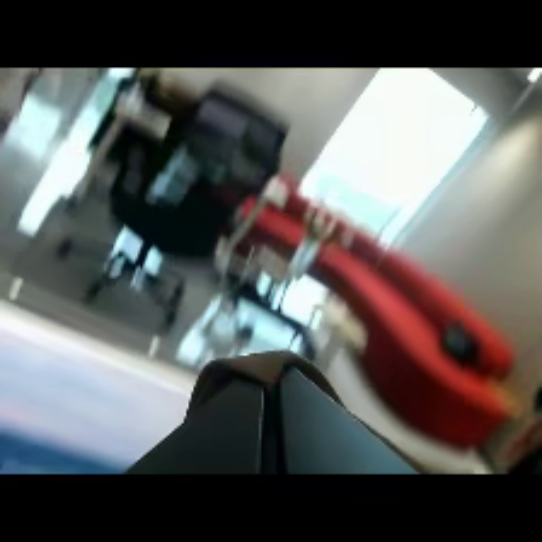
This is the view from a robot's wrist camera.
(1) Which is farther away in this picture, the spot at (390, 277) or the spot at (475, 359)?
Solution: The spot at (390, 277).
(2) Which is farther away in this picture, the spot at (475, 361) or the spot at (422, 197)?
Solution: The spot at (422, 197).
(3) How far is the spot at (475, 361) located from the spot at (364, 168), in centimetres?
Solution: 130 centimetres.
(4) Is the spot at (407, 160) less than 700 centimetres out from the lens? True or false?
Solution: True.
(5) From where this photo was taken, how far away is the spot at (364, 168), in centimetres?
Solution: 338 centimetres.
(6) How far away does the spot at (378, 93) sit from the point where this was shot, in centimetres?
Solution: 322 centimetres.
(7) Between the spot at (475, 359) and the spot at (407, 160), what's the distance, in centimetres?
Solution: 129 centimetres.
